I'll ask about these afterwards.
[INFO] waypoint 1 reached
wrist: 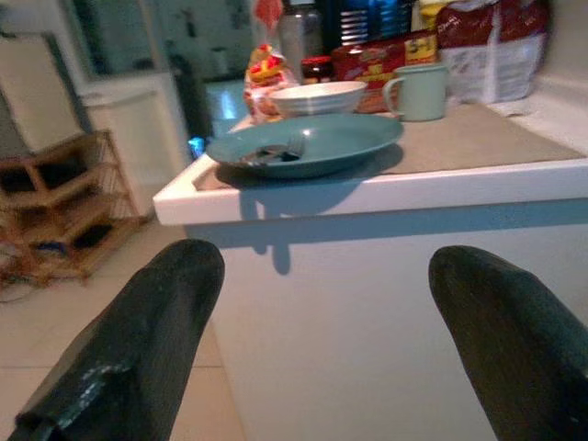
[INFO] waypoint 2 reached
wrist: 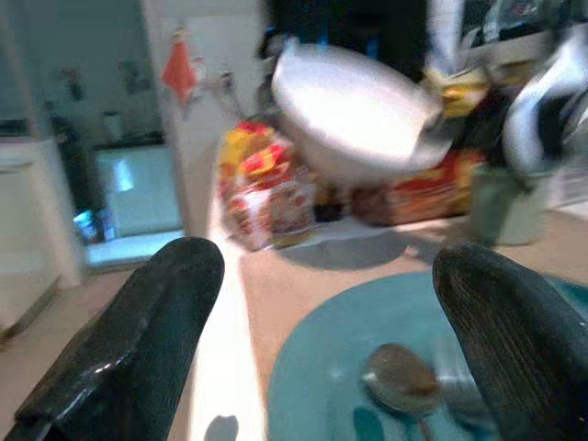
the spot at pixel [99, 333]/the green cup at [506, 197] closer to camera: The spot at pixel [99, 333].
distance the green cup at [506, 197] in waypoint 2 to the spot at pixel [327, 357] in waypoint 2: 276 mm.
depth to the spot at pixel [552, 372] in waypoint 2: 60 mm.
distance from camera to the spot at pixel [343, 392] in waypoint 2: 205 mm.
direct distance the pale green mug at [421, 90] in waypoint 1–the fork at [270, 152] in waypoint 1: 246 mm.
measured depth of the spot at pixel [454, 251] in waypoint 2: 93 mm.
